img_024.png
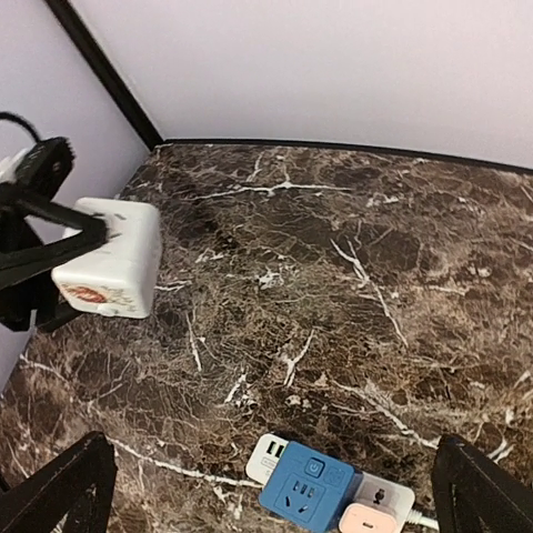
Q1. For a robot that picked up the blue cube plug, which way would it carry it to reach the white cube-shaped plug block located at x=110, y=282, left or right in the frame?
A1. left

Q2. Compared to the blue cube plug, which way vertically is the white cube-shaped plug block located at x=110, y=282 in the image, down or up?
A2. up

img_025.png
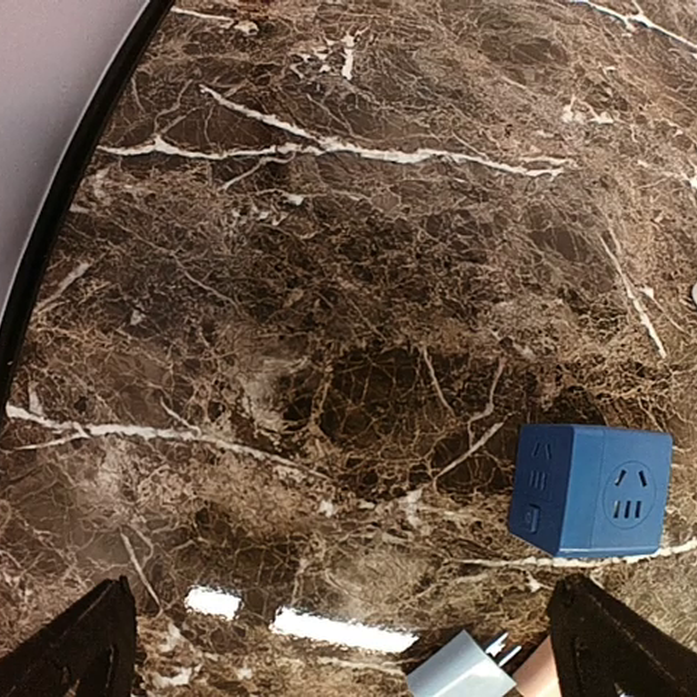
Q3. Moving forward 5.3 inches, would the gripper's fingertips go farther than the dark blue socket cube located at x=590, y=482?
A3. yes

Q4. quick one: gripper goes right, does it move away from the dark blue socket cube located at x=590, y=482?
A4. no

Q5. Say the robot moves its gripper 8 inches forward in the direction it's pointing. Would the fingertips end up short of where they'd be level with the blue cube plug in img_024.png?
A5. no

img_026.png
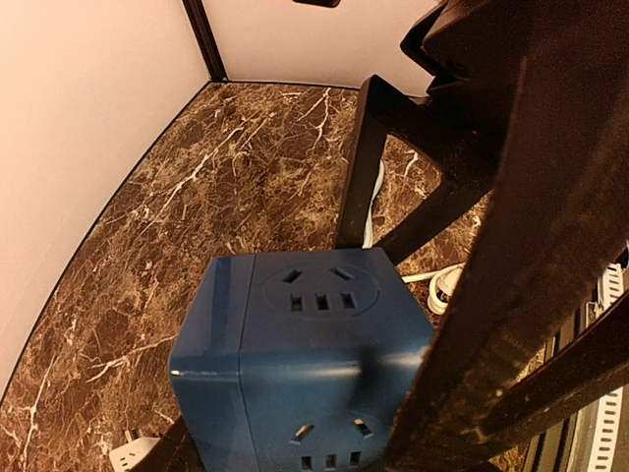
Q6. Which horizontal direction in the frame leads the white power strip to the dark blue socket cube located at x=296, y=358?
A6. right

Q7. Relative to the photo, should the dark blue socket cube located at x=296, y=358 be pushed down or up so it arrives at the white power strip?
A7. down

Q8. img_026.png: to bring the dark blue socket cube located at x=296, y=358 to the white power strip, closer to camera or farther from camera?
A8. farther

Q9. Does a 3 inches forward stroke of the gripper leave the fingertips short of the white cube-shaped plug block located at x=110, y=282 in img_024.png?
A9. yes

